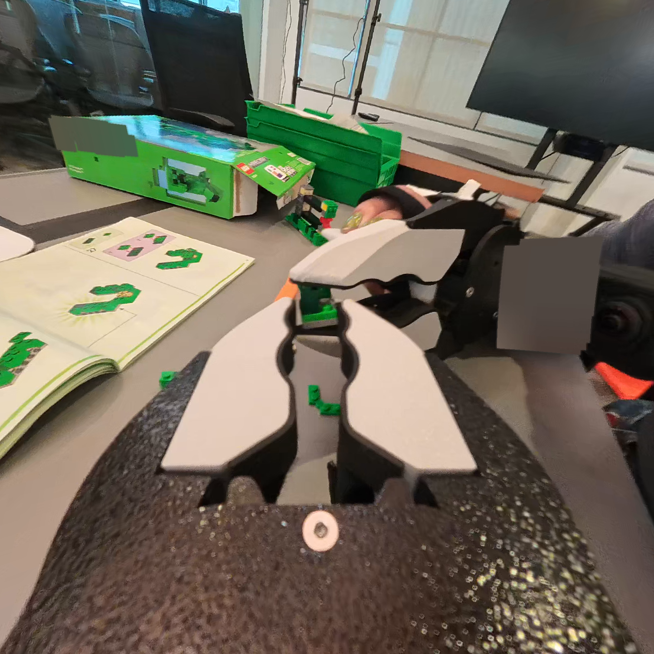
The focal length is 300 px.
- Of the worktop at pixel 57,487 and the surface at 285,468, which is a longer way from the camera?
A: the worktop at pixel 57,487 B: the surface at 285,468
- A: the worktop at pixel 57,487
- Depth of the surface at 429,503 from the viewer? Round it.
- 6 cm
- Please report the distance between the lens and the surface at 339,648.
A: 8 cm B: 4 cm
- B: 4 cm
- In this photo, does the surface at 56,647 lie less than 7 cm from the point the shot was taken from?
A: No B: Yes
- B: Yes
